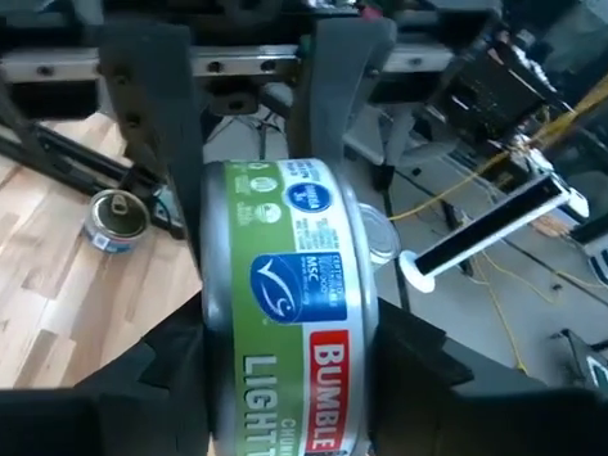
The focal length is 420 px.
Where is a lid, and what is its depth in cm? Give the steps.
Position in the image: (120, 211)
Endpoints: (99, 199), (144, 229)
Size in the image = √((144 − 99)² + (229 − 199)²) = 54 px
Physical size ≈ 7.6 cm
Depth = focal length × physical size ÷ size in the image = 420 × 7.6 ÷ 54 = 59.1 cm
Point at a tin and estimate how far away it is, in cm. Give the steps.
Position in the image: (288, 289)
Endpoints: (205, 315), (377, 308)
Size in the image = √((377 − 205)² + (315 − 308)²) = 172 px
Physical size ≈ 3.5 cm
Depth = focal length × physical size ÷ size in the image = 420 × 3.5 ÷ 172 = 8.5 cm
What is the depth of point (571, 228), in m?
4.330
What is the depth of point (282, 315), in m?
0.083
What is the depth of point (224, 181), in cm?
9.8
